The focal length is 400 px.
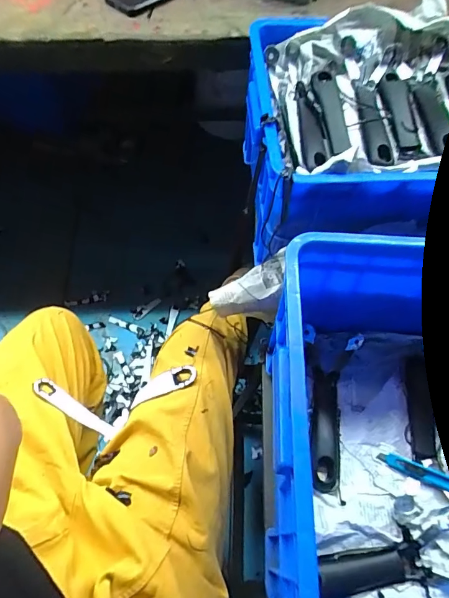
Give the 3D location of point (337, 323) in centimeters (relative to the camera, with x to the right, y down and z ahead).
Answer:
(15.7, 3.4, 54.7)

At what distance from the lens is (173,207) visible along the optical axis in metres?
1.282

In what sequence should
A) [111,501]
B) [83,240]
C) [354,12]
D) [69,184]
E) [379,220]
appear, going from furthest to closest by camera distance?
[83,240] → [69,184] → [354,12] → [379,220] → [111,501]

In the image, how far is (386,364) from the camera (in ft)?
1.812

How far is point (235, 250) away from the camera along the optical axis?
4.287 ft

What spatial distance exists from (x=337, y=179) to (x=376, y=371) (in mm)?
273

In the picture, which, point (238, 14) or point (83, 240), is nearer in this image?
point (238, 14)

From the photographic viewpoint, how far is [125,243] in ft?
4.309

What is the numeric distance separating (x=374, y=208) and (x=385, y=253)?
94mm

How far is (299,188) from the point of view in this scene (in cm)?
43.4

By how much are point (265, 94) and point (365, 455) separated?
529 mm

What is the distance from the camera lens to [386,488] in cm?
47.8

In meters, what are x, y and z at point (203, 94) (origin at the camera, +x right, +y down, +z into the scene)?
(-0.067, -0.641, 1.242)

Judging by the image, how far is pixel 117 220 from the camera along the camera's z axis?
4.101 feet

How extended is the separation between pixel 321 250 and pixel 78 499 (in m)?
0.362

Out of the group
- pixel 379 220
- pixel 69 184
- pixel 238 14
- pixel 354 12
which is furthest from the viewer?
pixel 69 184

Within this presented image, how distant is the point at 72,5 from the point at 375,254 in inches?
25.44

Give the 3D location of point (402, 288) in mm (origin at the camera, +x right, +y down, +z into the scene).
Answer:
(210, -13, 467)

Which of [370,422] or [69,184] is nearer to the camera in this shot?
[370,422]

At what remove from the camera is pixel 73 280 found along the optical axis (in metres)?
1.370

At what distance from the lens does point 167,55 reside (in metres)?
0.645

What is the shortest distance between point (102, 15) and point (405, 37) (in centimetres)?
48.9
